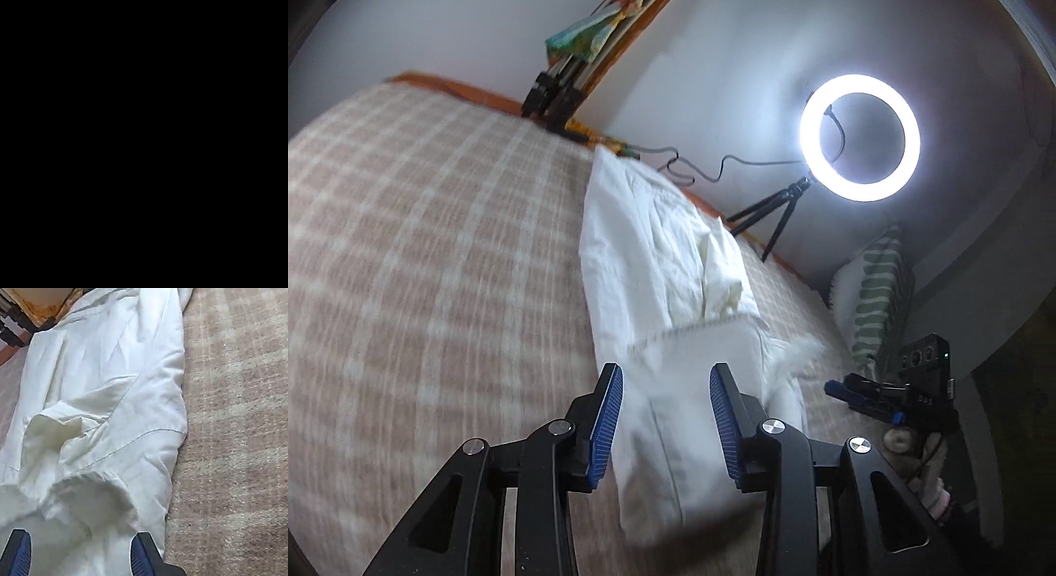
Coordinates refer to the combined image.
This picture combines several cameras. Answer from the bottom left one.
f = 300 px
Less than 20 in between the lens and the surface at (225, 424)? Yes
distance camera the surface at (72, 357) That's 36.2 cm.
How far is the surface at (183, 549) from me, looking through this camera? About 18.0 cm from the camera.
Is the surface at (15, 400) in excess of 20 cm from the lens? Yes
